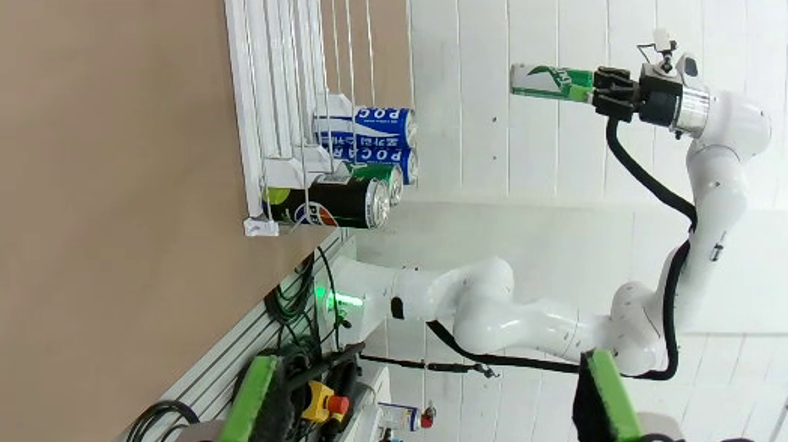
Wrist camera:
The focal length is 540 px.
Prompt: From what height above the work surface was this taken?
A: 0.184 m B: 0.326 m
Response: B

